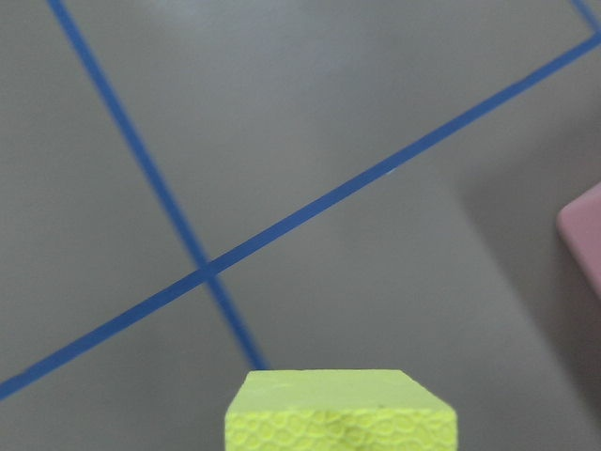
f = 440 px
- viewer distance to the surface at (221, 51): 340 mm.
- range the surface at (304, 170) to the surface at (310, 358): 138 mm.
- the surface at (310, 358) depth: 307 mm.
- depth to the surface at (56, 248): 301 mm.
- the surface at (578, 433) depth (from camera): 319 mm.
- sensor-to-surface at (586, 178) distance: 357 mm.
